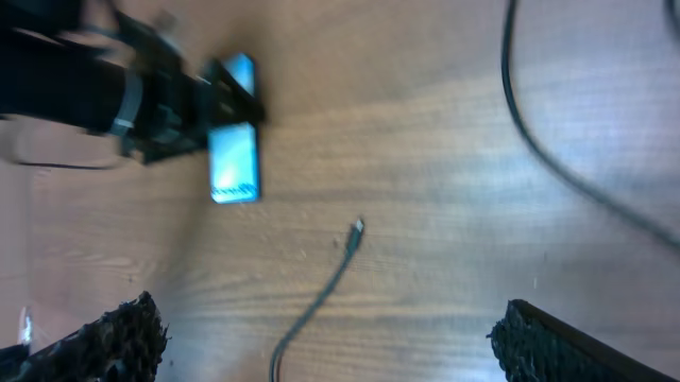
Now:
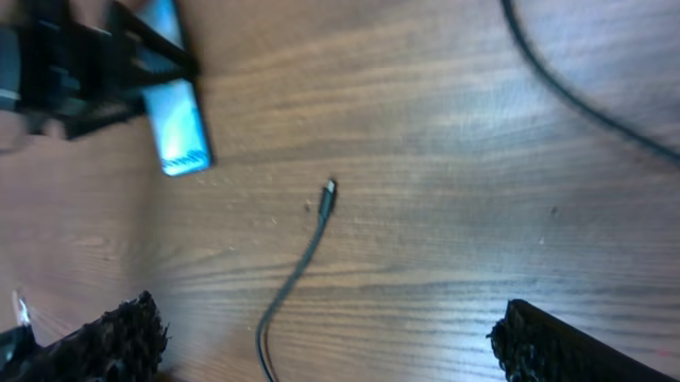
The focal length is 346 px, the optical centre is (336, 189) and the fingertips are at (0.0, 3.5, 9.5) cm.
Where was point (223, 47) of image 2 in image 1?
[283, 103]
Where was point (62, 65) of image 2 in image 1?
[168, 104]
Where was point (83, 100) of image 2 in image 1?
[179, 132]
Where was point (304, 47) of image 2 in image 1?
[348, 111]
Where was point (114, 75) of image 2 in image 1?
[207, 116]
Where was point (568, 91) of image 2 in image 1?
[557, 167]
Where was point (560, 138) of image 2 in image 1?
[549, 202]
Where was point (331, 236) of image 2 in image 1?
[354, 270]
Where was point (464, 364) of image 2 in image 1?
out of view
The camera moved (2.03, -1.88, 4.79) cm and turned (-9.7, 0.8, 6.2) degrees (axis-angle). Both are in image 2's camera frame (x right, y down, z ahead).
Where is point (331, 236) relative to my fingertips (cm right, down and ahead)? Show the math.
In image 1: (354, 270)
Lens distortion: small
Corrected for the turn = (354, 270) rotated by (9.7, -0.8, -6.2) degrees = (354, 208)
Disparity in y = 208 − 236 = -28 px
Pixels from centre = 208 − 189 = 19 px
Depth = (focal length × move down − pixels from centre × move ahead) ÷ disparity = (346 × (-1.88) − 19 × 4.79) ÷ (-28) = (-650.48 − 91.01) ÷ (-28) = -741.49 ÷ (-28) = 26.5 cm
Right of the camera = (x − centre x) × depth ÷ focal length = (331 − 336) × 26.5 ÷ 346 = -0.4 cm
Down from the camera = (y − centre y) × depth ÷ focal length = (236 − 189) × 26.5 ÷ 346 = 3.6 cm
Offset = (right, down, depth) − fingertips = (-0.4, 3.6, 26.5) − (0.0, 3.5, 9.5) = (-0.4, 0.1, 17.0) cm
Between the fingers? no
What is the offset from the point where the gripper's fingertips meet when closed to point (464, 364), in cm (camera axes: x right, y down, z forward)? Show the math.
In image 1: out of view, so can't triangulate
Estimated depth ≈ 22.6 cm
Right of the camera ≈ 8.4 cm
Down from the camera ≈ 11.6 cm
Offset = (right, down, depth) − fingertips = (8.4, 11.6, 22.6) − (0.0, 3.5, 9.5) = (8.4, 8.1, 13.1) cm
Between the fingers? no
